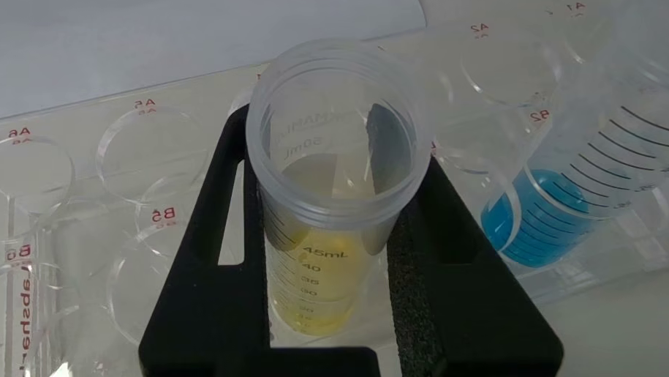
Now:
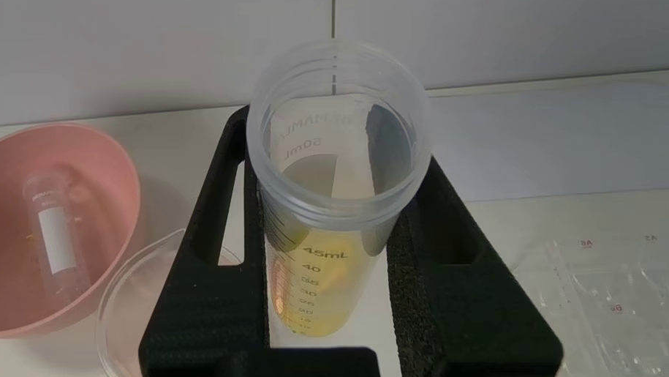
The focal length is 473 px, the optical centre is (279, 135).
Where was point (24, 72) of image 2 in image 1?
out of view
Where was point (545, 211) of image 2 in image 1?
[131, 110]
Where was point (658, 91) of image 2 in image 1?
out of view
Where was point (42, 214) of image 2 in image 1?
out of view
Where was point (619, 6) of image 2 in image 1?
out of view
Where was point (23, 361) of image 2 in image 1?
out of view
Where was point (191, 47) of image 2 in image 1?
out of view
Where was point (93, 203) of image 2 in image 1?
out of view
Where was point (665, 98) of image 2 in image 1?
out of view
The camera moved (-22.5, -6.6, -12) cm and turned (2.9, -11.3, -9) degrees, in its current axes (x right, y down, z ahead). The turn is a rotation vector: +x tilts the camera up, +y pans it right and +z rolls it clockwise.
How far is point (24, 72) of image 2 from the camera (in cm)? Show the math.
In image 1: out of view, so can't triangulate
Estimated depth ≈ 38.8 cm
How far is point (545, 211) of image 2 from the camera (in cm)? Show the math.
In image 1: (131, 110)
Lens distortion: small
With the camera's turn undone = (131, 110) rotated by (-2.9, 11.3, 9) degrees = (232, 120)
Shift in x = 232 - 545 = -313 px
Pixels from centre = 232 - 279 = -47 px
Depth = (focal length * move right - pixels from centre * move ahead) / shift = (473 * (-22.5) - (-47) * (-12)) / (-313) = (-10642.5 - 564) / (-313) = -11206.5 / (-313) = 35.8 cm
